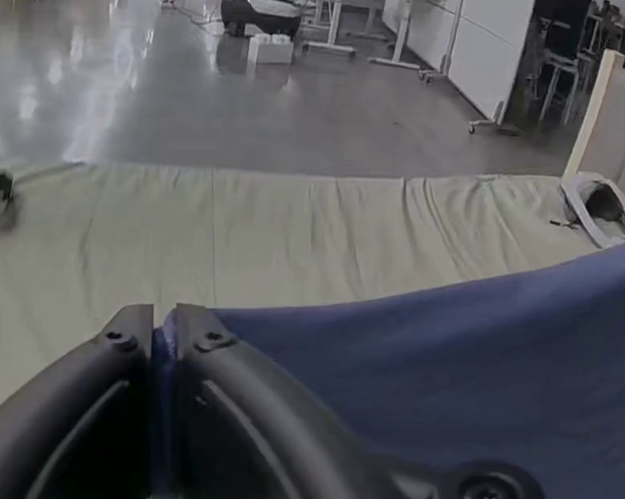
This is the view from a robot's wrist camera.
In this picture, how far from the camera is pixel (222, 152)? No need to be exact.
2.0 metres
What depth does the camera see pixel (252, 52) at? No need to be exact.
3.1 metres
Of the two, pixel (328, 127) and pixel (31, 252), which one is farther back?
pixel (328, 127)
Estimate depth: pixel (4, 118). No need to be exact.
1.8 metres
